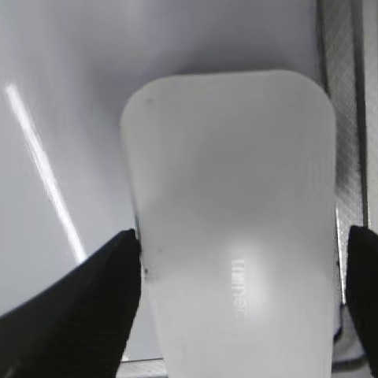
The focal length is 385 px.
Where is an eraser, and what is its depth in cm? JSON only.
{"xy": [237, 235], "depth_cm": 11.8}
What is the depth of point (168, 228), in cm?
11.9
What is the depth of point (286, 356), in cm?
13.8
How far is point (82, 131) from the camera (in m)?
0.144
